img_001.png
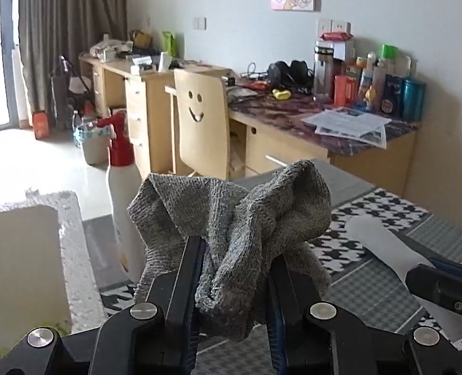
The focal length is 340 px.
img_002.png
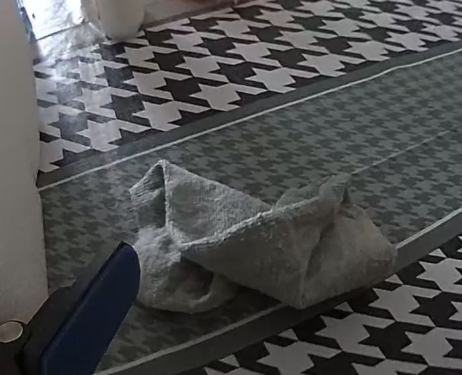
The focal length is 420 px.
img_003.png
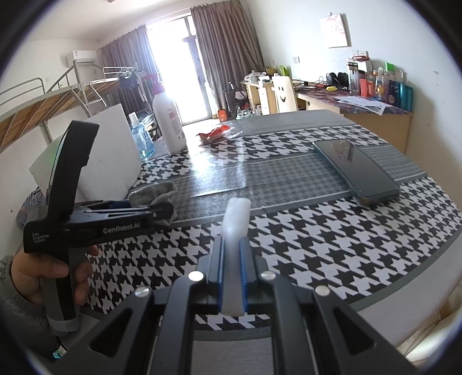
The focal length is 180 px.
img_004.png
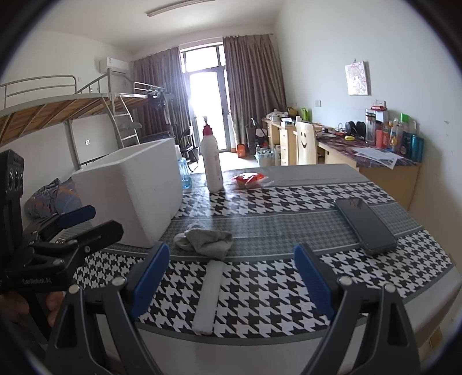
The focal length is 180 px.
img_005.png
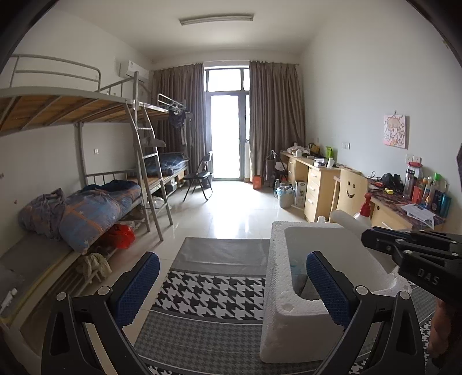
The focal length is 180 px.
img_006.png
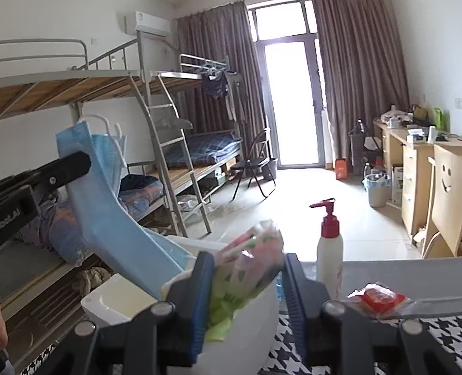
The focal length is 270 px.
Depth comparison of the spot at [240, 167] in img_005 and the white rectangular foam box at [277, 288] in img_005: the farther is the spot at [240, 167] in img_005.
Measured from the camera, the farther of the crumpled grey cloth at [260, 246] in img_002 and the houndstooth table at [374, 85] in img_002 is the houndstooth table.
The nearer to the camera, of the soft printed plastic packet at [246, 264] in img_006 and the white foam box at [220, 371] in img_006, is the soft printed plastic packet.
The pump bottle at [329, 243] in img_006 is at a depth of thirty-three centimetres.
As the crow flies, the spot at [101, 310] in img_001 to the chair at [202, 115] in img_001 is one hundred thirteen centimetres.
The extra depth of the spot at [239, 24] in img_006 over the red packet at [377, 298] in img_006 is three hundred four centimetres.
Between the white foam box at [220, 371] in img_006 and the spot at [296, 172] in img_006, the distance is three hundred seventy-one centimetres.
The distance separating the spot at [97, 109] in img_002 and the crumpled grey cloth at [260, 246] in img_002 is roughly fifteen centimetres.
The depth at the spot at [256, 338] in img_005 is twenty-three centimetres.
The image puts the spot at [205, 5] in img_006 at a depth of three hundred forty-six centimetres.
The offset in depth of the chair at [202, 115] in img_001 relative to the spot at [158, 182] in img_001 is one hundred twelve centimetres.
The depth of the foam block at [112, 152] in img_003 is twenty-five centimetres.
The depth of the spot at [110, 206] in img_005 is one hundred five centimetres.
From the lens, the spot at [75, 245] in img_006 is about one hundred nineteen centimetres away.
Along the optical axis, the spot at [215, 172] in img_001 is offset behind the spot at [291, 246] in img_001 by one hundred nineteen centimetres.
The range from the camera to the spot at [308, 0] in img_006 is three hundred five centimetres.
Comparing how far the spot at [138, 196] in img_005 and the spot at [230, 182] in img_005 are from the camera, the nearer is the spot at [138, 196] in img_005.
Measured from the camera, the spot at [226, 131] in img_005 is three hundred sixty-three centimetres away.
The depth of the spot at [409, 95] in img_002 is twenty-two centimetres.
